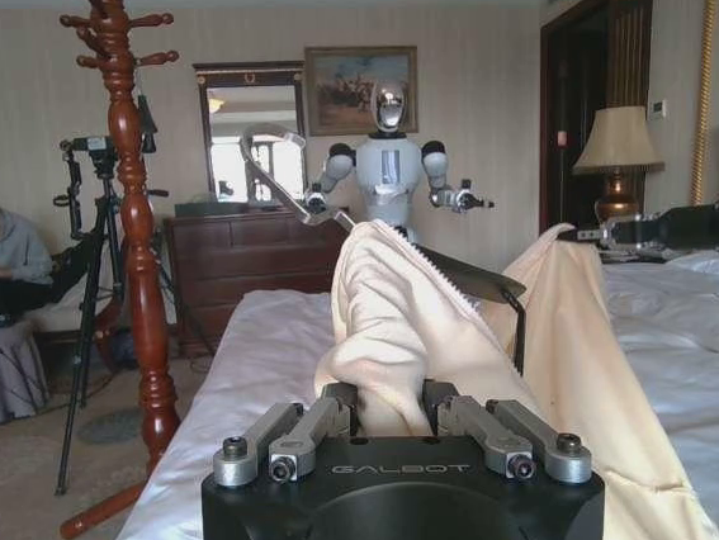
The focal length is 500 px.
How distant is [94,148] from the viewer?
1.922 metres

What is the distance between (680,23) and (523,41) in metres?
1.427

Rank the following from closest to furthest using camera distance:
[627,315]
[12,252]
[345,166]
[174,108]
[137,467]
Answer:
1. [627,315]
2. [137,467]
3. [345,166]
4. [12,252]
5. [174,108]

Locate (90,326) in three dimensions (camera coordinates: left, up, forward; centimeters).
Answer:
(103.2, -21.7, 190.4)

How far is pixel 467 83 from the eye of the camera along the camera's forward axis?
3721 millimetres

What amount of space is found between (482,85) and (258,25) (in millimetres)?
1668

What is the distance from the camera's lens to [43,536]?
1.489m

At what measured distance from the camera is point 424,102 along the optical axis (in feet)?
12.143

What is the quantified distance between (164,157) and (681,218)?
3.475m

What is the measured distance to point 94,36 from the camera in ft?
4.154

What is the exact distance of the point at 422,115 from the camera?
371.6 cm

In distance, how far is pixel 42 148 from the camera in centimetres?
338.3

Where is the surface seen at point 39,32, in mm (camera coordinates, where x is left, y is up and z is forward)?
(2095, 1560, 3279)

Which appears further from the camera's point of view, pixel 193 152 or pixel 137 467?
pixel 193 152

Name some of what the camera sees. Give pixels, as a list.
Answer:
- shirt (388,325)

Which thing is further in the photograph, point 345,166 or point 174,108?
point 174,108

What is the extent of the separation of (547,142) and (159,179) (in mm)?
2838

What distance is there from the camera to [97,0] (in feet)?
3.981
